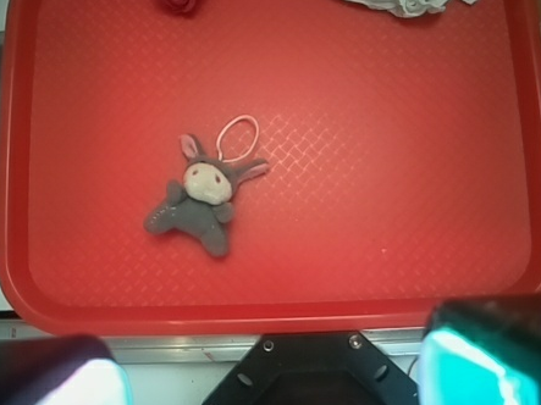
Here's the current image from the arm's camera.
Q: distance between the spot at pixel <393, 3> and the tray at pixel <398, 238>? Tell me briefly. -> Roughly 7.0 inches in a straight line.
distance camera the tray at pixel <398, 238>
Answer in a sentence. -> I'd say 11.3 inches.
Is the spot at pixel <149, 25> at less than 9 inches from the camera? Return a boolean. -> False
how far away is the spot at pixel <396, 23> from the camera in this shot
Tell me briefly. -> 12.2 inches from the camera.
Checking: how far is the spot at pixel <200, 327> from my camera right now? Answer in a sentence. -> It's about 10.6 inches away.
